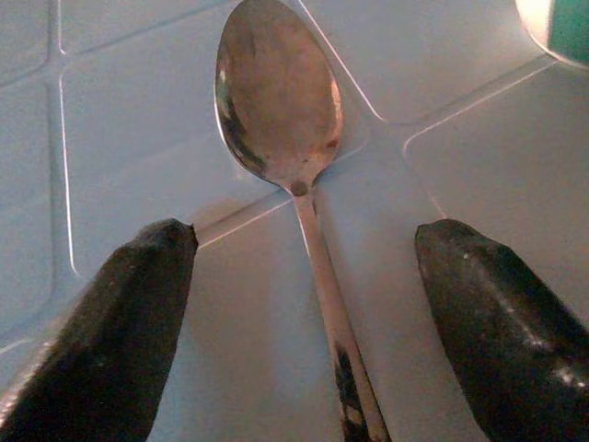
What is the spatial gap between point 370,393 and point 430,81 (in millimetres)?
99

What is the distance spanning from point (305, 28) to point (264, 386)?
0.338 ft

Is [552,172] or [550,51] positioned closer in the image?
[552,172]

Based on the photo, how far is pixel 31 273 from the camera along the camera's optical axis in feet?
0.33

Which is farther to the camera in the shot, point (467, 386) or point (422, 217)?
point (422, 217)

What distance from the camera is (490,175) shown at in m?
0.11

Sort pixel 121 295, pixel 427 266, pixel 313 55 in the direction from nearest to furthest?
1. pixel 121 295
2. pixel 427 266
3. pixel 313 55

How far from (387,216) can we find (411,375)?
0.04 metres

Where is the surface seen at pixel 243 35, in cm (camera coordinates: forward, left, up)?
(11.2, 1.5, 5.4)

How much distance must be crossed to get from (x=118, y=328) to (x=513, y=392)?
0.221ft

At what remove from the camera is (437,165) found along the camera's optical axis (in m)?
0.11

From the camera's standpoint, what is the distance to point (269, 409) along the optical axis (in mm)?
84

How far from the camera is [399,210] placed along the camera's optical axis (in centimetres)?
10.5

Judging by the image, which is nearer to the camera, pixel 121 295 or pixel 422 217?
pixel 121 295

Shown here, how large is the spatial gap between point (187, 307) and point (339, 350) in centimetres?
4.1

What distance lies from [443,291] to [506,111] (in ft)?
0.22

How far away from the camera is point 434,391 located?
8.0 centimetres

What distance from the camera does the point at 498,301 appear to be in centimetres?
6.8

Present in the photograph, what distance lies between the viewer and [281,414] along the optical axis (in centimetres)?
8.3

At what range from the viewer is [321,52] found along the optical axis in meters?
0.12

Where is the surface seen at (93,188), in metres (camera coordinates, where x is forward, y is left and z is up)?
(0.115, 0.062, 0.008)

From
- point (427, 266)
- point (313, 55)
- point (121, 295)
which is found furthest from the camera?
point (313, 55)

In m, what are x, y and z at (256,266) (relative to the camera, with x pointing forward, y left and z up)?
(0.102, 0.010, -0.014)
